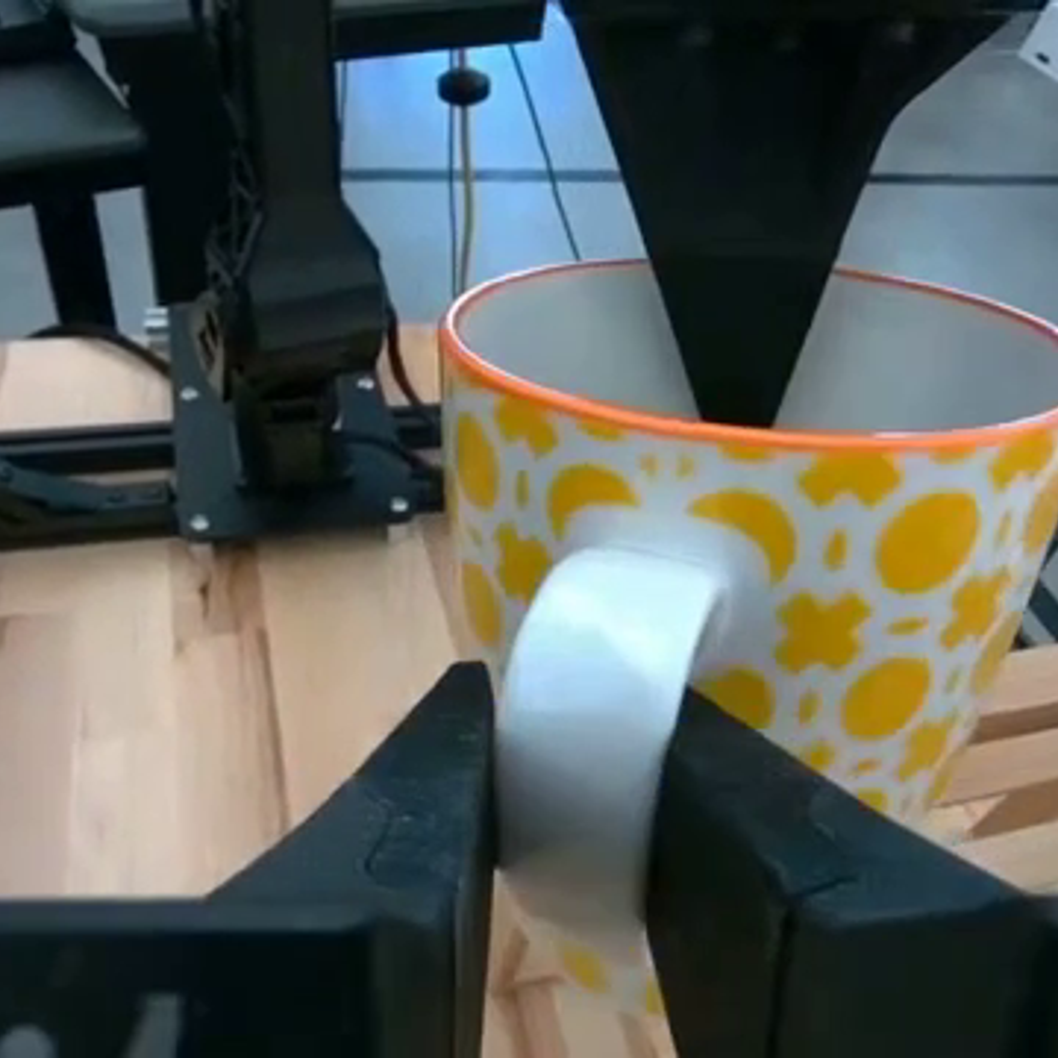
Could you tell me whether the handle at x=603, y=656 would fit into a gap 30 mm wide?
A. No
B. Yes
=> B
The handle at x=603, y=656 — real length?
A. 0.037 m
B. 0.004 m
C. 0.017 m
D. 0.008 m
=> A
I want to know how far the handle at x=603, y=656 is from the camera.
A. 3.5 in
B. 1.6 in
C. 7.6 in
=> A
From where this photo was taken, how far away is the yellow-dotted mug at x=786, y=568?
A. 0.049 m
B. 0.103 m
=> B
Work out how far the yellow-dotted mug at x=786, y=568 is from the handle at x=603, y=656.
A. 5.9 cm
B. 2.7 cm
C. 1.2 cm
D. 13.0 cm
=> B
